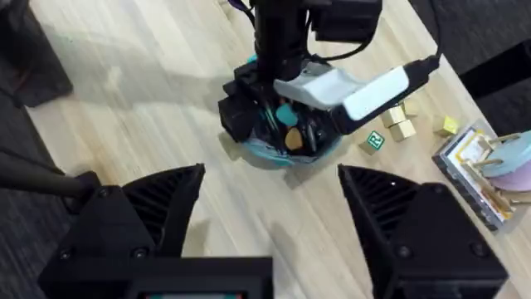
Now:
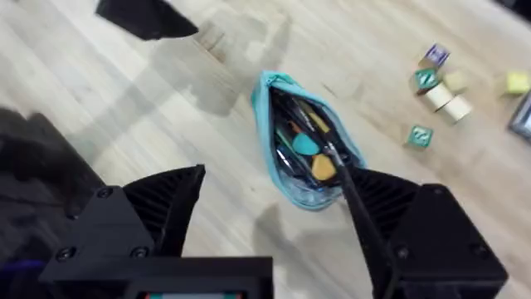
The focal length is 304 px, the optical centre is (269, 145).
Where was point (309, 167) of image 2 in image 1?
[281, 136]
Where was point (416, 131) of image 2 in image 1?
[373, 135]
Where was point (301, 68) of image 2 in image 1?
hidden
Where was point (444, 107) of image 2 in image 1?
[398, 124]
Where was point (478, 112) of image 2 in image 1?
[417, 138]
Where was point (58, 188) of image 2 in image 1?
[18, 71]
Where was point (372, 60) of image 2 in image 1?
[354, 69]
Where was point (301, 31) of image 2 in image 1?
hidden
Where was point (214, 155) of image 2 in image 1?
[198, 98]
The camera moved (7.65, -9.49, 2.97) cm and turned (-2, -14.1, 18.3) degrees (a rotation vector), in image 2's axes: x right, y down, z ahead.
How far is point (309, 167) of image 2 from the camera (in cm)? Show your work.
Same point in image 1: (281, 136)
Lens distortion: small
Corrected for the turn = (281, 136) rotated by (2, 14.1, -18.3) degrees = (352, 109)
Disparity in y = 109 - 167 = -58 px
Pixels from centre = 109 - 145 = -36 px
Depth = (focal length * move down - pixels from centre * move ahead) / disparity = (304 * (-9.49) - (-36) * 2.97) / (-58) = (-2884.96 - (-106.92)) / (-58) = -2778.04 / (-58) = 47.9 cm
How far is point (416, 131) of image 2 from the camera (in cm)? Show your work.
Same point in image 1: (373, 135)
Lens distortion: small
Corrected for the turn = (373, 135) rotated by (2, 14.1, -18.3) degrees = (454, 73)
Disparity in y = 73 - 131 = -58 px
Pixels from centre = 73 - 145 = -72 px
Depth = (focal length * move down - pixels from centre * move ahead) / disparity = (304 * (-9.49) - (-72) * 2.97) / (-58) = (-2884.96 - (-213.84)) / (-58) = -2671.12 / (-58) = 46.1 cm
